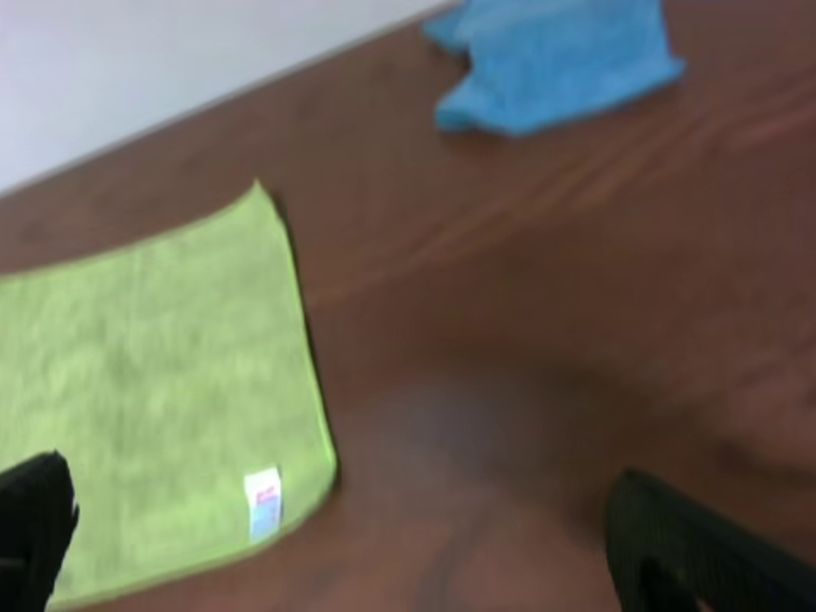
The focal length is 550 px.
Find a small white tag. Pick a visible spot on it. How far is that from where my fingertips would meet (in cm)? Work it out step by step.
Where the fingertips would meet: at (335, 506), depth ≈ 9.5 cm
Small white tag: at (264, 481), depth ≈ 34.0 cm
Forward = object depth - fingertip depth = 34.0 - 9.5 = 24.5 cm
Right of the fingertips ≈ -4.4 cm
Down from the fingertips ≈ 7.5 cm
Straight-line distance = sqrt(forward^2 + right^2 + down^2) = sqrt(24.5^2 + (-4.4)^2 + 7.5^2) = 26.0 cm
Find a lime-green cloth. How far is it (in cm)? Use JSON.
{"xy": [143, 373], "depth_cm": 42.4}
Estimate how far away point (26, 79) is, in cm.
60.9
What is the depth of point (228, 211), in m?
0.51
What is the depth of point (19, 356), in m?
0.48
